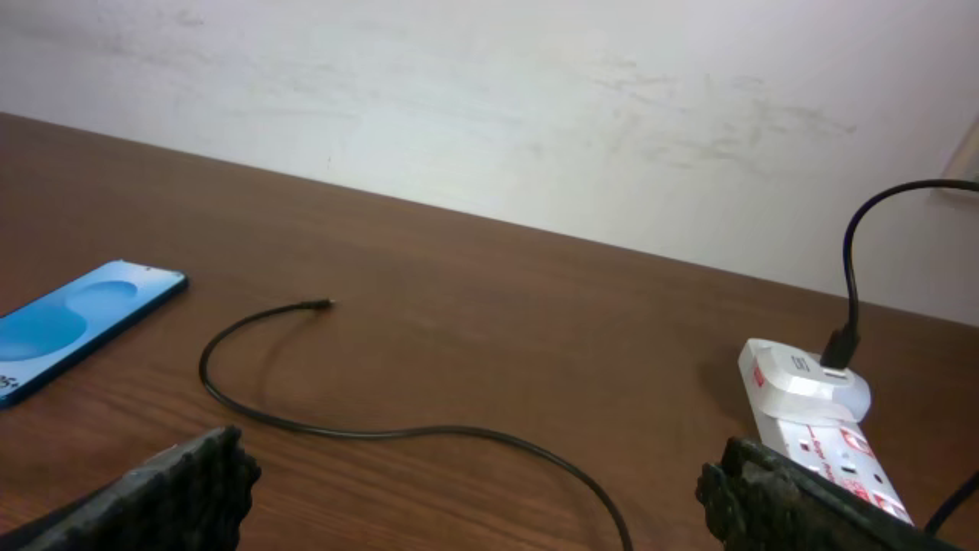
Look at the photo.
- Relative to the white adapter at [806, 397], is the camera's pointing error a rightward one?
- No
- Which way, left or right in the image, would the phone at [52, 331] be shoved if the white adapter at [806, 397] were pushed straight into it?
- Left
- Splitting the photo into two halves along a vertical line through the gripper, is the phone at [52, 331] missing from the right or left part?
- Right
